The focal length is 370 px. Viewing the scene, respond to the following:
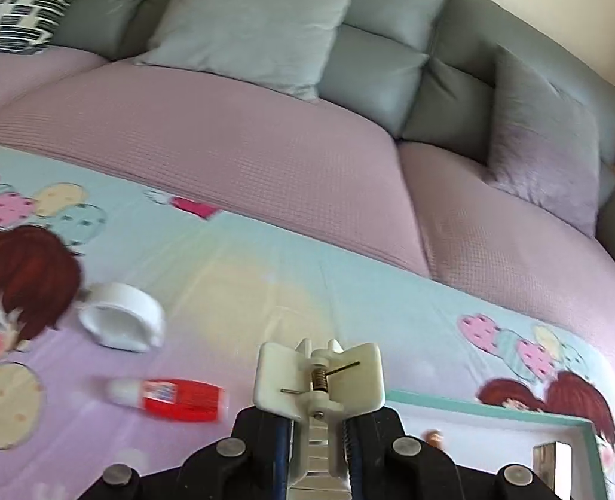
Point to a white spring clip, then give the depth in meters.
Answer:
[320, 381], 0.097 meters

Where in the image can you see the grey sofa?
(374, 70)

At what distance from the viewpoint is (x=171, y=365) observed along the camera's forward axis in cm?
23.4

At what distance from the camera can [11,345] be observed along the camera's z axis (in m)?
0.193

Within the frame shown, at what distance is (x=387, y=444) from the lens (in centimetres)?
7.6

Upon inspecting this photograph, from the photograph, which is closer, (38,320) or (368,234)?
(38,320)

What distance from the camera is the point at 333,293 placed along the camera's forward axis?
13.17 inches

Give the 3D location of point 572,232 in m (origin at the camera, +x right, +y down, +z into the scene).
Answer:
(0.669, -0.061, 0.756)

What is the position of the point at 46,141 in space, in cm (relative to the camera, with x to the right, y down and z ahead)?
(-35.6, -15.8, 39.6)

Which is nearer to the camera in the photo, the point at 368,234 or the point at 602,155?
the point at 368,234

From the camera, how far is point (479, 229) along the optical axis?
56.0 cm

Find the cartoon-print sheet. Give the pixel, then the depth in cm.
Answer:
(207, 292), 29.1 cm

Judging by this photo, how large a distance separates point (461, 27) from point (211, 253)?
37.38 inches

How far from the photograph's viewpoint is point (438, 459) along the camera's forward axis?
0.066 meters

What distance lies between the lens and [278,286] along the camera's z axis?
0.319 m

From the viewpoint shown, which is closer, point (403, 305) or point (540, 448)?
point (540, 448)

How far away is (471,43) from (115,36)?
38.11 inches

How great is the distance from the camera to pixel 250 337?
0.889 ft

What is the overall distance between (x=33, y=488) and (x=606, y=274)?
102.6cm

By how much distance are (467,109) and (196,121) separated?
669 mm
